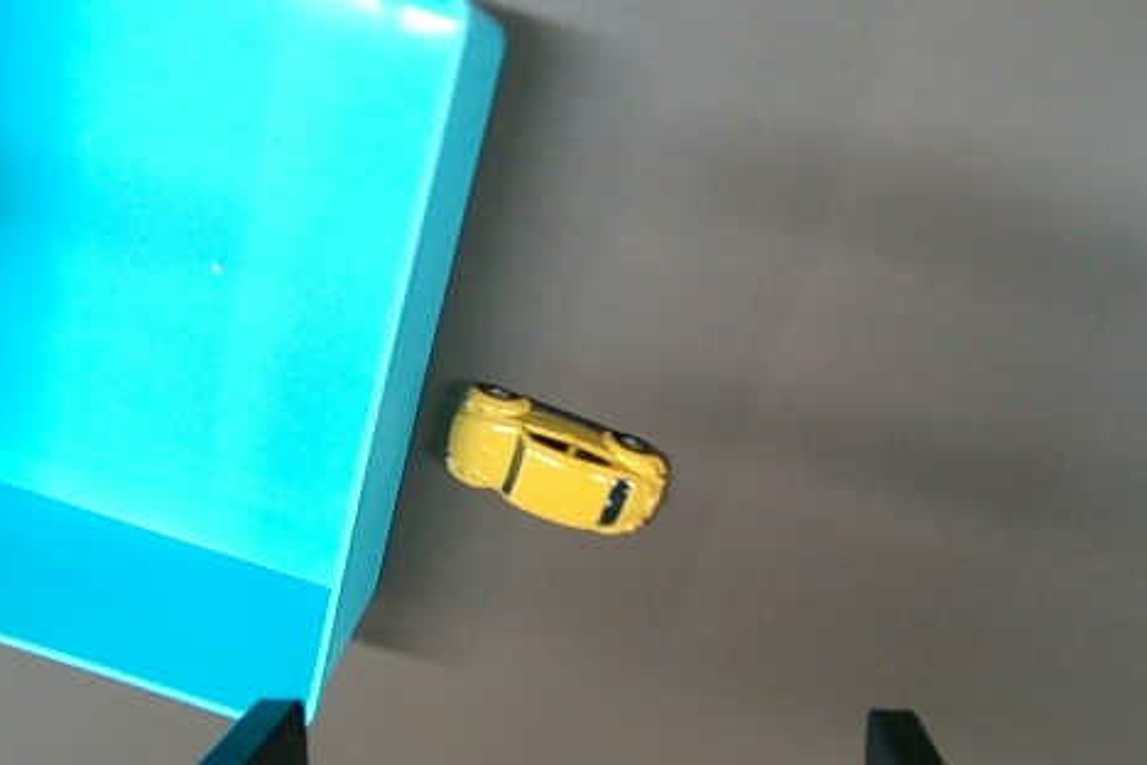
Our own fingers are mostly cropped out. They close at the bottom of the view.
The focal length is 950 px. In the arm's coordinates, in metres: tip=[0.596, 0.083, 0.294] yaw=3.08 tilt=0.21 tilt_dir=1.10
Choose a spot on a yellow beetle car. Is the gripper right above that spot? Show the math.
Yellow beetle car: pixel (555, 464)
Spot straight below the gripper: (678, 358)
Offset right in the image ~ -0.055 m
Offset up in the image ~ -0.043 m
Image right, in the arm's axes = (cos(yaw), sin(yaw)) = (cos(3.08), sin(3.08)) = (-0.998, 0.062)
Image up, in the arm's axes = (-sin(yaw), cos(yaw)) = (-0.062, -0.998)
Move = offset right * image right + offset up * image up = -0.055 * (-0.998, 0.062) + (-0.043) * (-0.062, -0.998) = (0.058, 0.040) m
Target = tip + move = (0.596, 0.083) + (0.058, 0.040) = (0.654, 0.123) m
Length of the move = sqrt(0.058**2 + 0.040**2) = 0.070 m
Lined up (within 0.02 m)? 0.070 >= 0.02, so no
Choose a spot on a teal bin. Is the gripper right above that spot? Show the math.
Teal bin: pixel (167, 123)
Spot straight below the gripper: (678, 358)
Offset right in the image ~ -0.237 m
Offset up in the image ~ 0.113 m
Image right, in the arm's axes = (cos(yaw), sin(yaw)) = (cos(3.08), sin(3.08)) = (-0.998, 0.062)
Image up, in the arm's axes = (-sin(yaw), cos(yaw)) = (-0.062, -0.998)
Move = offset right * image right + offset up * image up = -0.237 * (-0.998, 0.062) + 0.113 * (-0.062, -0.998) = (0.230, -0.127) m
Target = tip + move = (0.596, 0.083) + (0.230, -0.127) = (0.826, -0.044) m
Length of the move = sqrt(0.230**2 + (-0.127)**2) = 0.263 m
Lined up (within 0.02 m)? 0.263 >= 0.02, so no
